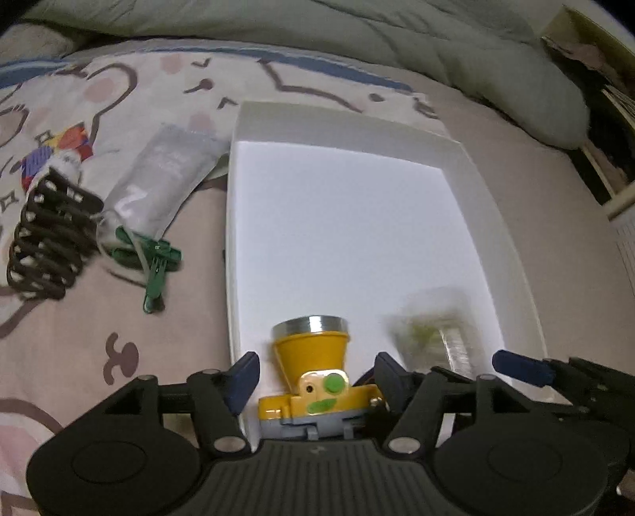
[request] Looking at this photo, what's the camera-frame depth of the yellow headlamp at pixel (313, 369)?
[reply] 6.5 in
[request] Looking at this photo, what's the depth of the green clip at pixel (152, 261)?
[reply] 7.3 in
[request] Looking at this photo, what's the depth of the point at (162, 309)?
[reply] 7.6 in
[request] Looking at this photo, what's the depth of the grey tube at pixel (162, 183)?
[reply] 8.3 in
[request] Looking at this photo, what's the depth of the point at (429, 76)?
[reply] 21.5 in
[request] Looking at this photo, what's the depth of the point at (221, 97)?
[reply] 11.7 in
